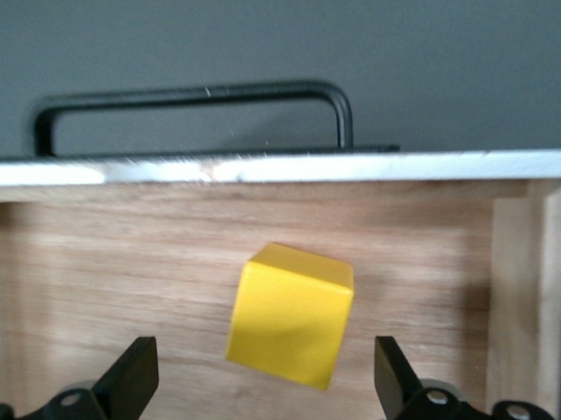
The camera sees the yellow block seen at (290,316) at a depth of 16.6 centimetres.
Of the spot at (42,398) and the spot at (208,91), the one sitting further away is the spot at (42,398).
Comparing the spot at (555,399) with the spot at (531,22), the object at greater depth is the spot at (531,22).
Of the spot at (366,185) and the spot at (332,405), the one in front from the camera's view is the spot at (366,185).
